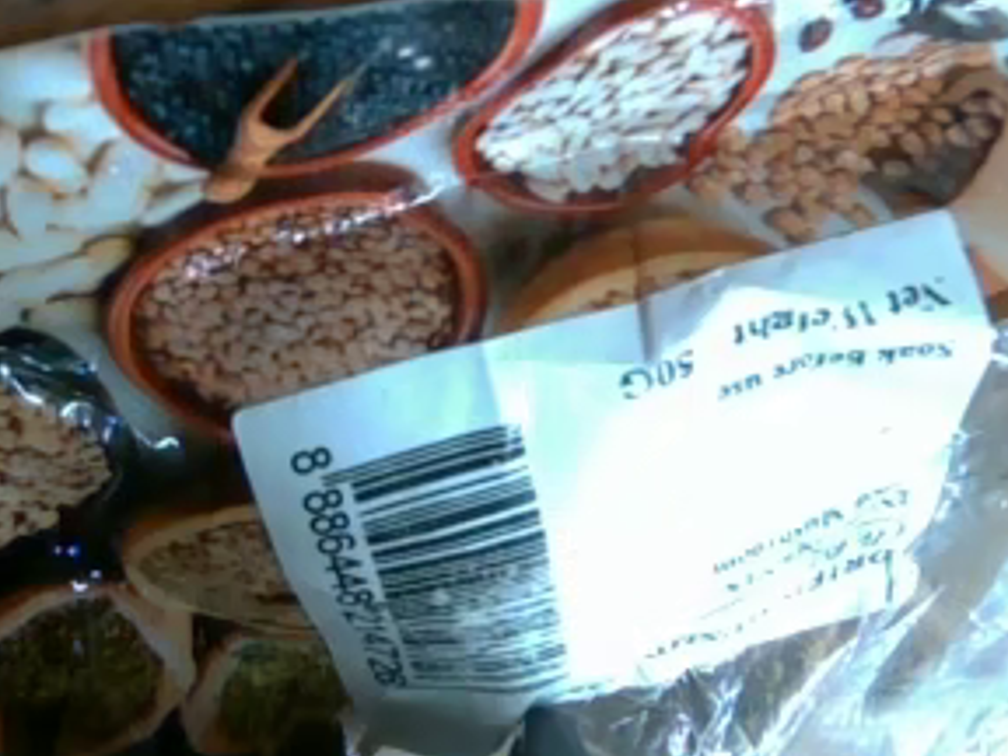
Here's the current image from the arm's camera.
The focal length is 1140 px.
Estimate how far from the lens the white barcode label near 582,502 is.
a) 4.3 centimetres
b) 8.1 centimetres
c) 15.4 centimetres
b
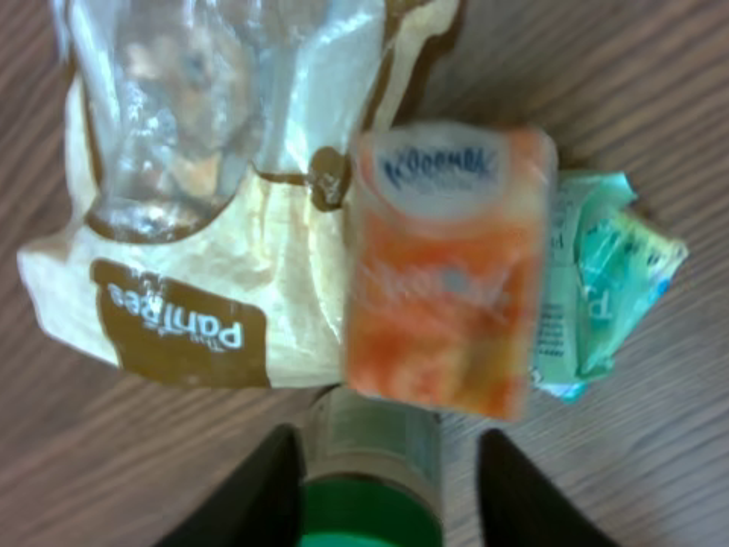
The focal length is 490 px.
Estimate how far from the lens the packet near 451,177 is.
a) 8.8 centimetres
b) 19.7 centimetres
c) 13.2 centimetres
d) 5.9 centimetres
c
